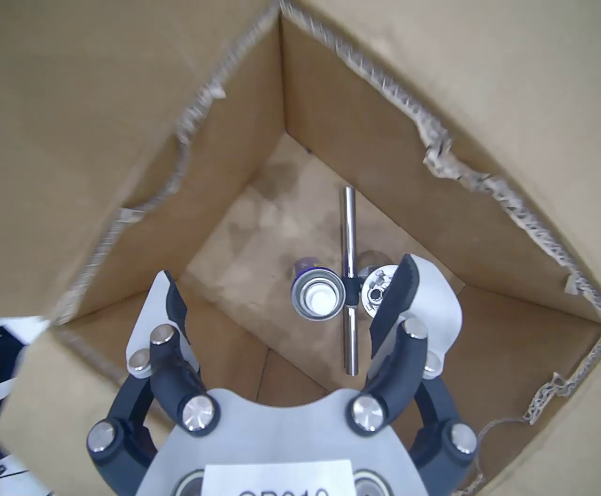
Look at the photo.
The camera is separated from the box near (117, 118) by 10.2 cm.
The 3D distance between the box near (117, 118) and the rod near (348, 225) comes to 22.2 cm.
The can near (316, 293) appears at a camera distance of 17.2 cm.
Relative to the camera, the rod near (348, 225) sits at a depth of 26.4 cm.
From the lens, the point at (389, 168) is about 17.7 cm away.
